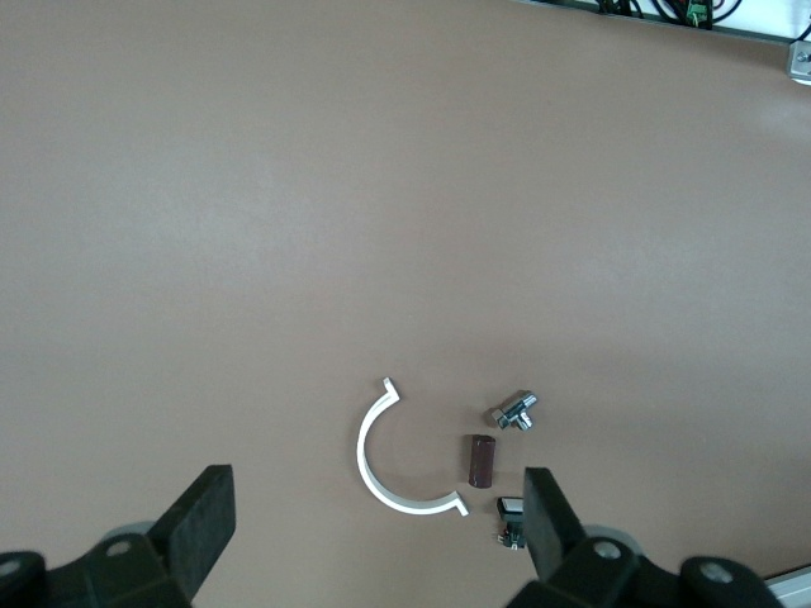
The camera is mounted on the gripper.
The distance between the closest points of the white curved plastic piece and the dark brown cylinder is 0.9 inches.
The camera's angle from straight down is 4 degrees.
